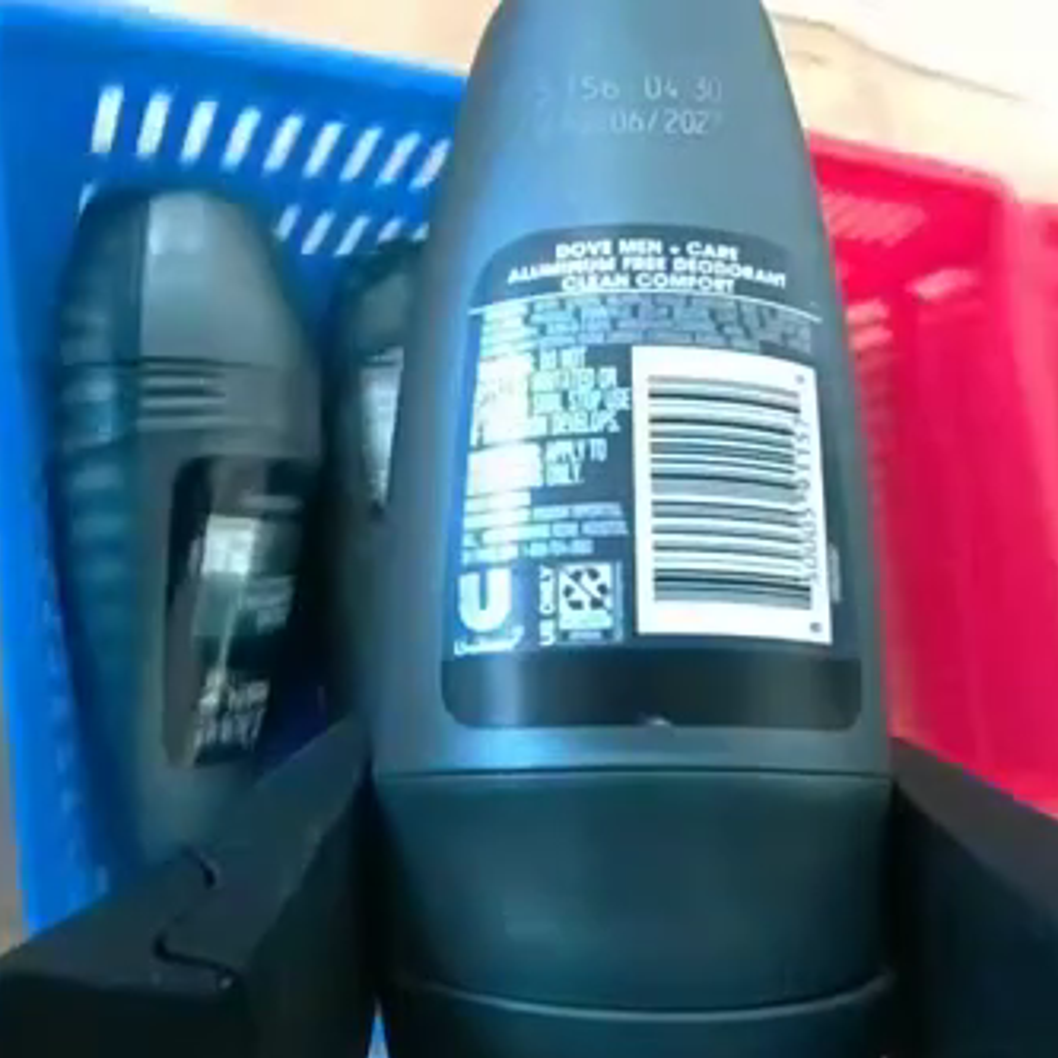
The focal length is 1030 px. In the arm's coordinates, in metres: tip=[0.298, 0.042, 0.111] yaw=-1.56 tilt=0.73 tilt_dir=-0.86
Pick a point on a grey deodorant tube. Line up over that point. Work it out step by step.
Grey deodorant tube: pixel (637, 544)
Where the gripper would land: (299, 732)
Error right in the picture ≈ -0.018 m (as if seen from straight overhead; perspective puts the point's pixel right of the landing spot)
Error up in the picture ≈ 0.018 m
Picture right, in the arm's axes = (cos(yaw), sin(yaw)) = (cos(-1.56), sin(-1.56)) = (0.011, -1.000)
Picture up, in the arm's axes = (-sin(yaw), cos(yaw)) = (1.000, 0.011)
Move = error right · picture right + error up · picture up = -0.018 · (0.011, -1.000) + 0.018 · (1.000, 0.011) = (0.018, 0.018) m
Target = tip + move = (0.298, 0.042) + (0.018, 0.018) = (0.316, 0.060) m
Length of the move = √(0.018² + 0.018²) = 0.025 m
Already lined up (within 0.02 m)? 0.025 ≥ 0.02, so no
